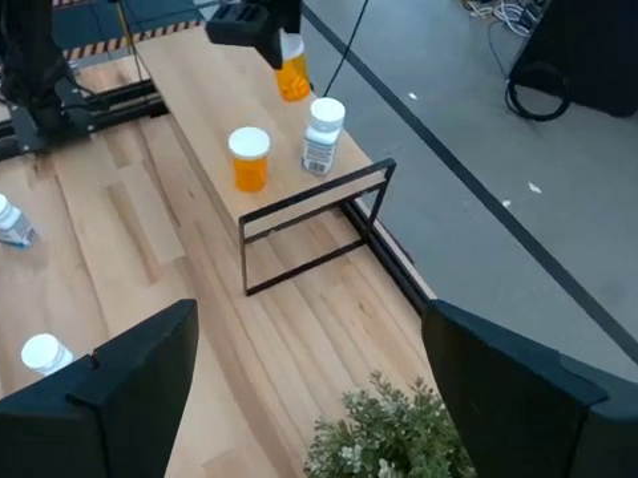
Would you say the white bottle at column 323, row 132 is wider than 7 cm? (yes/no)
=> no
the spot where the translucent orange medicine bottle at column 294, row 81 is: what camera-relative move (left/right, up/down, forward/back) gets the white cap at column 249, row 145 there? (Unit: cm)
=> right: 5.1 cm, up: 8.6 cm, forward: 4.4 cm
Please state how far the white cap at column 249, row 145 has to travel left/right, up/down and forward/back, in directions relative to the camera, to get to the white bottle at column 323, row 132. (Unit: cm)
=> right: 8.3 cm, up: 1.8 cm, forward: 1.2 cm
